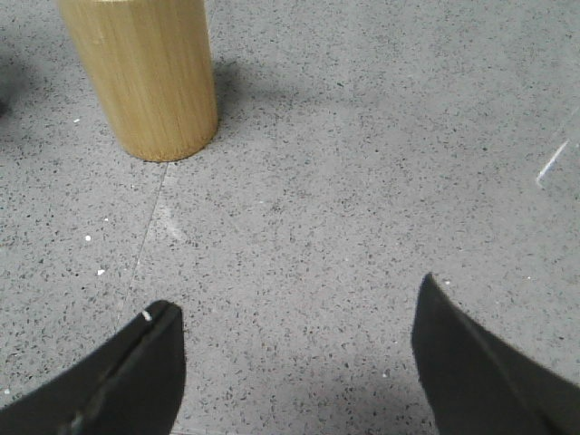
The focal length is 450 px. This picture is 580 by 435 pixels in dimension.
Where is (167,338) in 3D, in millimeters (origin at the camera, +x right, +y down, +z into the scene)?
(-27, 30, 102)

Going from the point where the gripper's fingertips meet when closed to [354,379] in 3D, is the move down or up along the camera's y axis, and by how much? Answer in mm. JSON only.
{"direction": "down", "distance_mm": 66}

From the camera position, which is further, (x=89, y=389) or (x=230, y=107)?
(x=230, y=107)

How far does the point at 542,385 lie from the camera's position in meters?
0.07

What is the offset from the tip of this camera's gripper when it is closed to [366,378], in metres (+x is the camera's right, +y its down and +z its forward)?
(0.042, 0.065, 0.138)

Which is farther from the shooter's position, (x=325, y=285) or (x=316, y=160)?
(x=316, y=160)

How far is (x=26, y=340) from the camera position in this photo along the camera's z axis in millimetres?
262

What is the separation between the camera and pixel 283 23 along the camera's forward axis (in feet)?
1.38

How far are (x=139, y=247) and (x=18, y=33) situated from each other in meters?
0.26

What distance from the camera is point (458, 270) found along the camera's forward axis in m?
0.29

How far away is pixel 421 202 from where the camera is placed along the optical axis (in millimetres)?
319

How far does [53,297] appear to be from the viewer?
275mm

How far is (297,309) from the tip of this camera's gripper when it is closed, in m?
0.16

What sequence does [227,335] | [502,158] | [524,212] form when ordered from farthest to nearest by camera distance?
[502,158] > [524,212] > [227,335]

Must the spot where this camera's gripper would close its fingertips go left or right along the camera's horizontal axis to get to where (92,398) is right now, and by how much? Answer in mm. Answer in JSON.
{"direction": "left", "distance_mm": 34}

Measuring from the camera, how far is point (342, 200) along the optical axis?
0.32 metres

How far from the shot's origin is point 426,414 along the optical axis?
246mm

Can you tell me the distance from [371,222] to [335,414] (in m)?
0.12

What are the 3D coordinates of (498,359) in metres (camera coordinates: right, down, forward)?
(0.038, 0.027, 0.080)

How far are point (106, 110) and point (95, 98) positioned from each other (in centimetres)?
7.5

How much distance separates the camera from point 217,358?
259mm

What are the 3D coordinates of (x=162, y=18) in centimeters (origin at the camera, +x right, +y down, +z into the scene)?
(-6.6, -9.9, 23.7)

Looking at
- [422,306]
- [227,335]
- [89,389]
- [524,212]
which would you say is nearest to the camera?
[89,389]

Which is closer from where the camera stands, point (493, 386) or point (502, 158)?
point (493, 386)

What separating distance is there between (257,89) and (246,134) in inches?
1.98

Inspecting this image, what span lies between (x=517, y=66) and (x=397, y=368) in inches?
11.58

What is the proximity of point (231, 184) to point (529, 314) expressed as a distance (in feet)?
0.69
